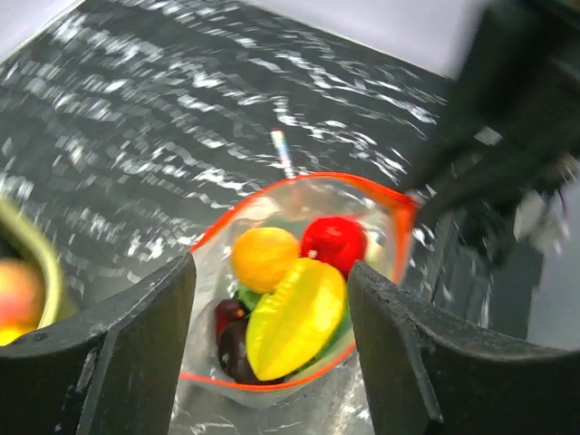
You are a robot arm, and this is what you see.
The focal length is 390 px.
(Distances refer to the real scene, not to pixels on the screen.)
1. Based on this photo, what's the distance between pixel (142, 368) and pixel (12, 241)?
0.388 meters.
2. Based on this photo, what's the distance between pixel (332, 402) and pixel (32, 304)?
0.309 meters.
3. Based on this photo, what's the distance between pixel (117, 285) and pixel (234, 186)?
0.195 meters.
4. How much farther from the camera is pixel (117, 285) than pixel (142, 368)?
0.344 meters.
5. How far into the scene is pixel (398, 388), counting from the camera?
0.090 meters.
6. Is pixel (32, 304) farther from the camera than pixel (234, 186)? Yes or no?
No.
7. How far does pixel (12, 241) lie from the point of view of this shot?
0.390 meters.
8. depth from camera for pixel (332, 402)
0.411 meters.
